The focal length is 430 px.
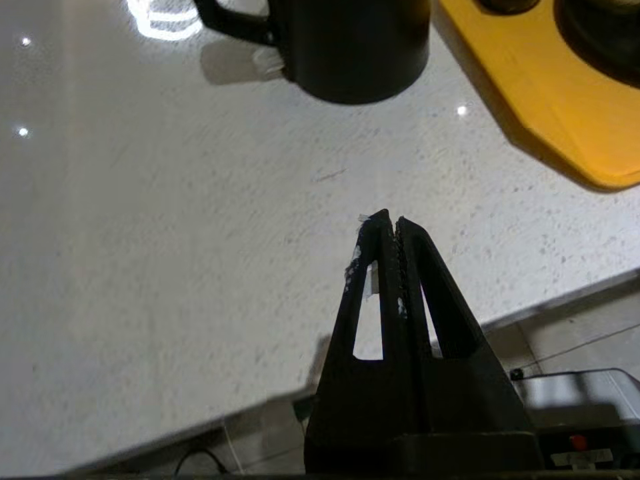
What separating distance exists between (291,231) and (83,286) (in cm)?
16.2

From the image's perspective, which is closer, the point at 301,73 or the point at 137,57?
the point at 301,73

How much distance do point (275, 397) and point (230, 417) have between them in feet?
0.10

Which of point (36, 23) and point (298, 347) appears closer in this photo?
point (298, 347)

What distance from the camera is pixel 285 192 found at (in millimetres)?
346

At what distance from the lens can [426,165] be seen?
13.34 inches

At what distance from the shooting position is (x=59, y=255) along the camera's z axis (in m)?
0.35

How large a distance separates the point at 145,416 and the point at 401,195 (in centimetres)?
23.5

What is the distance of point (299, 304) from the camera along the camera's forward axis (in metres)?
0.30

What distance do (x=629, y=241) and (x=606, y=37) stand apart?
19.2 cm

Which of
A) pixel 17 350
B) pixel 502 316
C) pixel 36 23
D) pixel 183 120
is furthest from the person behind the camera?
pixel 36 23

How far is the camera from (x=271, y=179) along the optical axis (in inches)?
13.93

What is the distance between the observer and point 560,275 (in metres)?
0.28

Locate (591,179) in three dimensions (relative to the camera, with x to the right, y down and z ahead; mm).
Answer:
(199, -44, 300)

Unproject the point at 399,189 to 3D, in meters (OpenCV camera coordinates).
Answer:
(0.062, -0.039, 0.333)

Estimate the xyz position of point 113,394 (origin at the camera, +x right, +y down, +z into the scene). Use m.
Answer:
(-0.137, 0.103, 0.296)

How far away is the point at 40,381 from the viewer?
0.31 m

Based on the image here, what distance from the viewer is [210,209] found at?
35.0 centimetres

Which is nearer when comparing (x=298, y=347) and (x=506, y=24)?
(x=298, y=347)

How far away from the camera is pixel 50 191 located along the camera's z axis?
0.38 meters

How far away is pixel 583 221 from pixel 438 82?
169 millimetres

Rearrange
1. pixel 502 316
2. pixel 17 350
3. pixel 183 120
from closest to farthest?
pixel 502 316 → pixel 17 350 → pixel 183 120

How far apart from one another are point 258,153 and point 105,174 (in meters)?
0.13
